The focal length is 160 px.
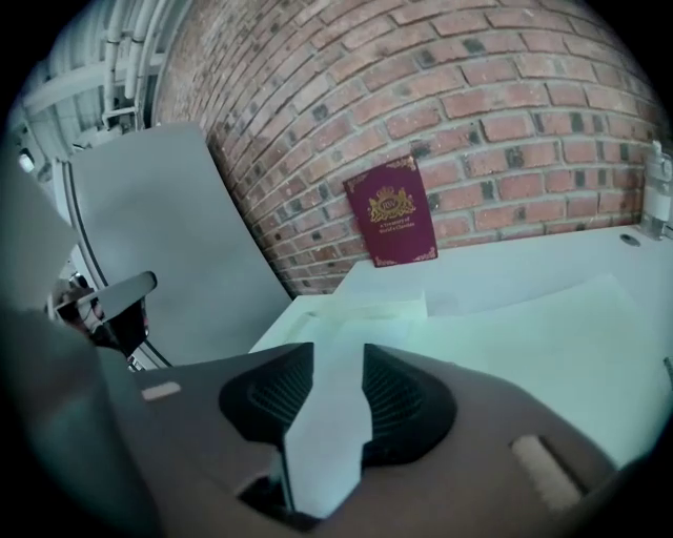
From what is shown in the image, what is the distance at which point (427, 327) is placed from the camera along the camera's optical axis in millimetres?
196

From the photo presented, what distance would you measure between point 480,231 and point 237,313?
28.66 inches

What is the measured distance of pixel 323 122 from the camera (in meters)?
0.296

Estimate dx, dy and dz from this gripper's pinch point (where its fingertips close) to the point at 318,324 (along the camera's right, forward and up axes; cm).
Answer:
(-3.4, 19.0, -5.9)

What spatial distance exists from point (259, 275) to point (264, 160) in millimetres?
407

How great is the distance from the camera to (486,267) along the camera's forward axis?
23.1 centimetres

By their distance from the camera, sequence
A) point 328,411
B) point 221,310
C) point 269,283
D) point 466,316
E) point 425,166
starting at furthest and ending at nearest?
point 269,283
point 221,310
point 425,166
point 466,316
point 328,411

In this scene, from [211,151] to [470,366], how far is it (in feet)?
3.307

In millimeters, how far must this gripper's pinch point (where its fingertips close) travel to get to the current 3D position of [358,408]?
121

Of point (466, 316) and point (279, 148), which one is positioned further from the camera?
point (279, 148)

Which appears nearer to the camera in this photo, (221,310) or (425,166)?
(425,166)

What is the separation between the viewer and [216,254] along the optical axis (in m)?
0.444

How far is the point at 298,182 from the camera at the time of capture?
0.420 metres

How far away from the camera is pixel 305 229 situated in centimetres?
50.7

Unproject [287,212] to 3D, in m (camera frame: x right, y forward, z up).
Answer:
(-0.172, 0.502, 0.179)

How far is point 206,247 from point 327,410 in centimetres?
54.1

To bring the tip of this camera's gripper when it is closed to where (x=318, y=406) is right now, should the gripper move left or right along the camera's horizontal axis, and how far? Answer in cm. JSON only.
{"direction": "left", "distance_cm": 2.0}

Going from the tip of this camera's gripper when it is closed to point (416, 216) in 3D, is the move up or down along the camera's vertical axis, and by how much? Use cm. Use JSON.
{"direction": "up", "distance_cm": 15.1}

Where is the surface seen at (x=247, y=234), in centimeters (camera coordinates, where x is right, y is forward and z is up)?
(-34.3, 54.3, 11.8)

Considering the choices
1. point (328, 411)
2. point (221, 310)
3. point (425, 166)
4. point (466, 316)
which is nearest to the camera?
point (328, 411)

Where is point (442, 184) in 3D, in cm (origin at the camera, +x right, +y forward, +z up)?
(21.0, 27.0, 16.7)

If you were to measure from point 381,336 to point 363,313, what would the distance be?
0.046 metres

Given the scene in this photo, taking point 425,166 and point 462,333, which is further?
point 425,166

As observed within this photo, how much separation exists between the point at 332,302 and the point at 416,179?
10.61 inches

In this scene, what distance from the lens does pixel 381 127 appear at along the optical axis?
0.259 m

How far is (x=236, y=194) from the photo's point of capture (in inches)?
22.62

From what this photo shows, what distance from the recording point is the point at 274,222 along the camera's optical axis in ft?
1.817
